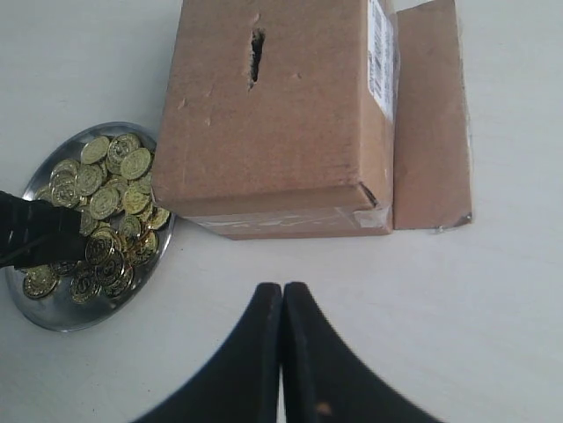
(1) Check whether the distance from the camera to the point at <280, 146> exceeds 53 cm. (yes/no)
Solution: No.
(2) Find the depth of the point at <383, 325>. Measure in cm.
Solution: The camera depth at the point at <383, 325> is 29.7 cm.
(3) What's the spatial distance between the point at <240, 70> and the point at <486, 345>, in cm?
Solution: Measured point to point, the point at <240, 70> and the point at <486, 345> are 23.0 cm apart.
